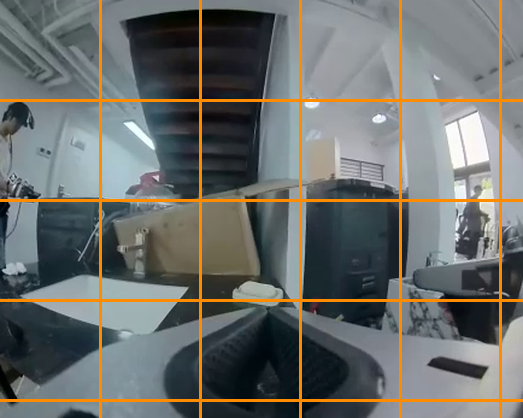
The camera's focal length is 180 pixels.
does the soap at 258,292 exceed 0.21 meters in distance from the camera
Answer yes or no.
Yes.
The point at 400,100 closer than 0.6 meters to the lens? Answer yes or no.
No.
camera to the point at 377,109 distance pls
3.86 meters.
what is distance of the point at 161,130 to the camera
1.98 meters.
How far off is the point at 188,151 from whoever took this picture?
2.25 meters.
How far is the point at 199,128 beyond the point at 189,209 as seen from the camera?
1.42 meters.
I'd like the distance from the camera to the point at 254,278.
0.63 meters.
